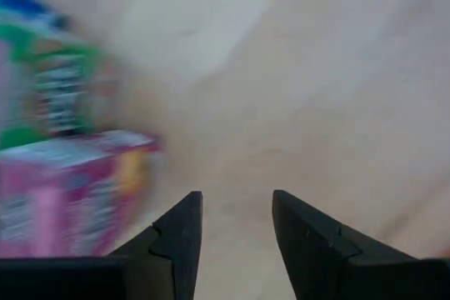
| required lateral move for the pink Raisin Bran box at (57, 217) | left |
